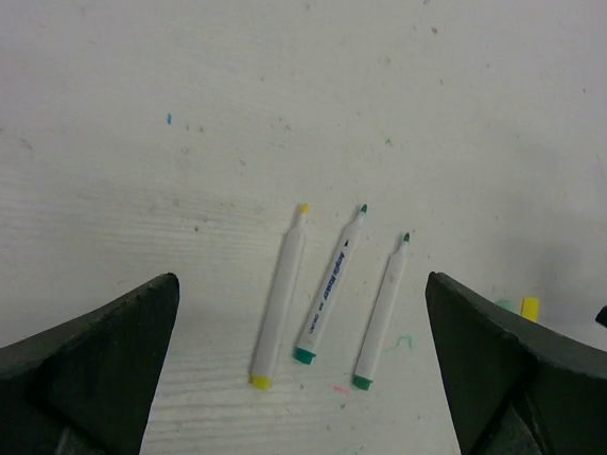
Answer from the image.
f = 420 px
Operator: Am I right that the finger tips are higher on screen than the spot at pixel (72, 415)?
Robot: Yes.
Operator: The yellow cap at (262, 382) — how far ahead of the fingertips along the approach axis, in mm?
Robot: 5mm.
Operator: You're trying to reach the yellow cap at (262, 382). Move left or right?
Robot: Left.
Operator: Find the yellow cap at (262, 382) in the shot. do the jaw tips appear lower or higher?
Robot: Higher.
